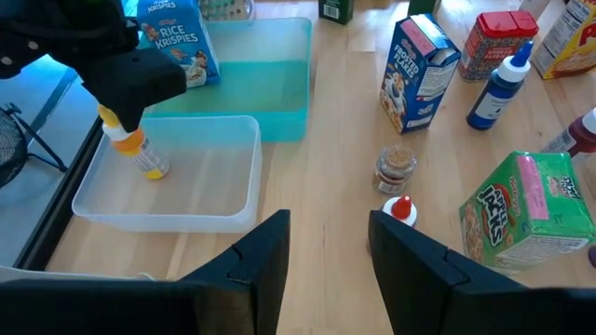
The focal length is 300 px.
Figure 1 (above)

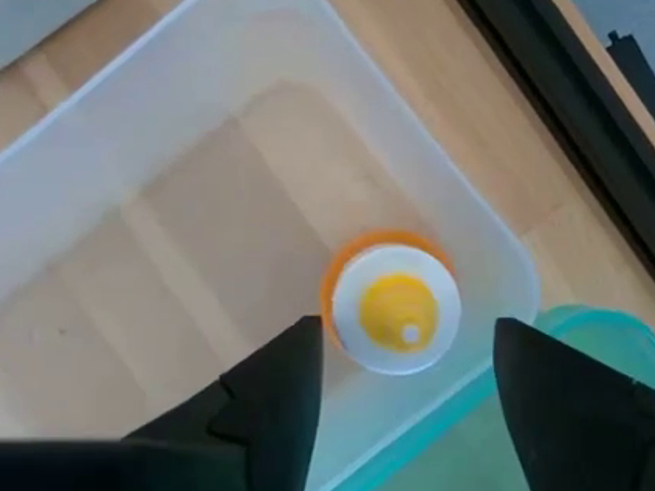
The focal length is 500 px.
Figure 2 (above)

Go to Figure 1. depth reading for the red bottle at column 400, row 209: 241 millimetres
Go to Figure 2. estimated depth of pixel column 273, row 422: 68 millimetres
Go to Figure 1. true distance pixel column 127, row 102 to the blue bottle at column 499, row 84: 378 millimetres
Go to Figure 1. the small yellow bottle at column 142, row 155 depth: 349 millimetres
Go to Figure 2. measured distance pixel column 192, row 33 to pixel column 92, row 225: 86 millimetres
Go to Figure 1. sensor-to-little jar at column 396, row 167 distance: 317 millimetres
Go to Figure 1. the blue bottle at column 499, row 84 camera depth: 339 millimetres
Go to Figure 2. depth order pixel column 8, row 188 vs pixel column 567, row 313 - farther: pixel column 8, row 188
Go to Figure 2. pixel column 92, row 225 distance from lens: 207 millimetres
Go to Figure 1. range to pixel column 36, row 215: 1323 millimetres
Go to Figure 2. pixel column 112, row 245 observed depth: 207 millimetres
